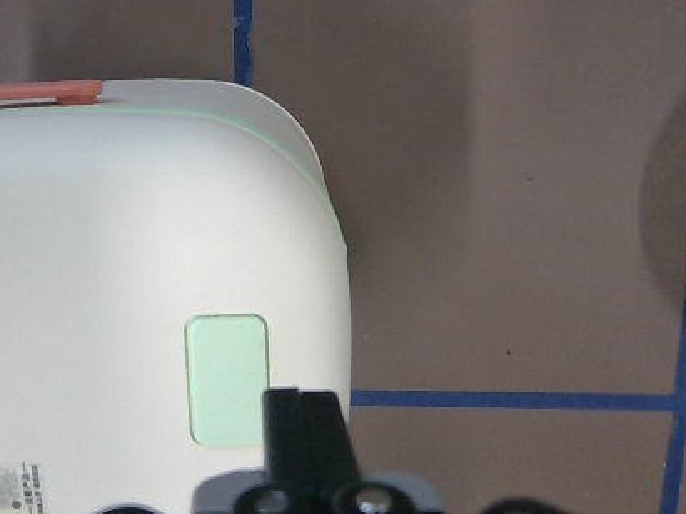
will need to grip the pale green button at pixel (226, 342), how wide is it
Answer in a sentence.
The breadth of the pale green button at pixel (226, 342) is about 2.5 cm.

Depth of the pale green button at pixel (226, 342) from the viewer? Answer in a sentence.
The z-distance from the camera to the pale green button at pixel (226, 342) is 24.0 cm.

